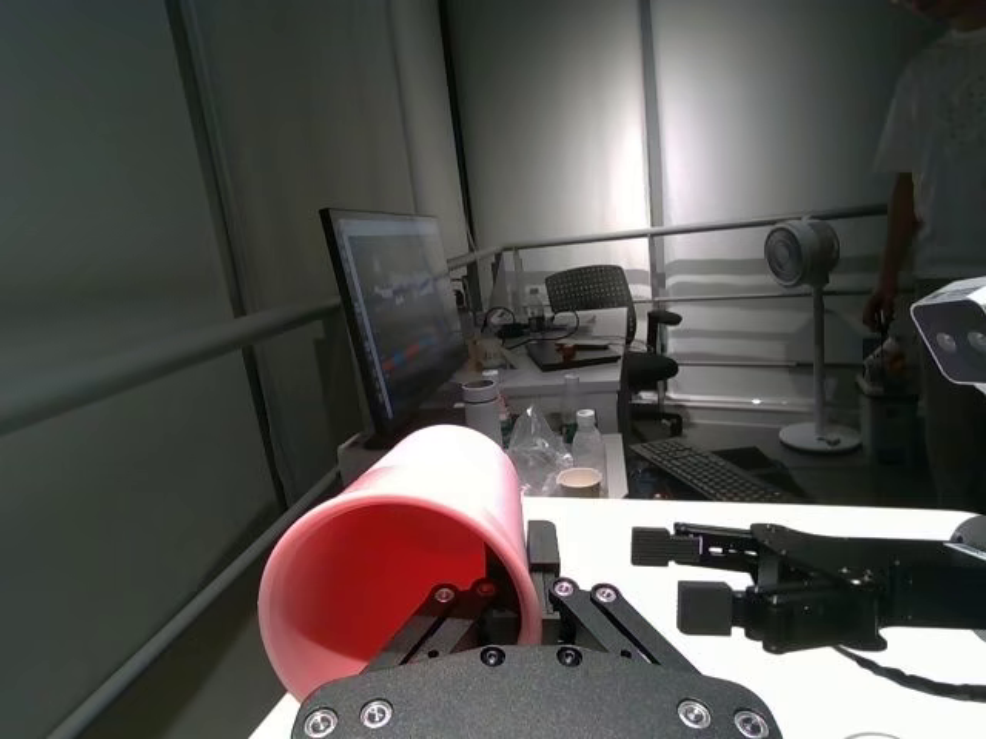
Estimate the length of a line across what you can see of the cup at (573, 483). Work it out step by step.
Real span ≈ 6.9 cm
Endpoints: (558, 483), (601, 483)
Span in the image = 601 − 558 = 43 px
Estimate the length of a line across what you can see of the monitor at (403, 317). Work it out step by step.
Real span ≈ 35.8 cm
Endpoints: (377, 213), (424, 398)
Span in the image = √((424 − 377)² + (398 − 213)²) = 191 px
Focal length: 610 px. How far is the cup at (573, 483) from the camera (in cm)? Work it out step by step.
Depth = focal length × real span ÷ span in the image = 610 × 6.9 ÷ 43 = 97.9 cm
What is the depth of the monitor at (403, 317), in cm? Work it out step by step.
Depth = focal length × real span ÷ span in the image = 610 × 35.8 ÷ 191 = 114.3 cm
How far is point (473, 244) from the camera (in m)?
3.25
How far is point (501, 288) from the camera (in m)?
3.10
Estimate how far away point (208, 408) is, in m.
1.12
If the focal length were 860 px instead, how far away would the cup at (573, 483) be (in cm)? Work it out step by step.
Depth = focal length × real span ÷ span in the image = 860 × 6.9 ÷ 43 = 138.0 cm
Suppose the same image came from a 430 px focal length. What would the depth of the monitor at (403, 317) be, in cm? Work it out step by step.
Depth = focal length × real span ÷ span in the image = 430 × 35.8 ÷ 191 = 80.6 cm
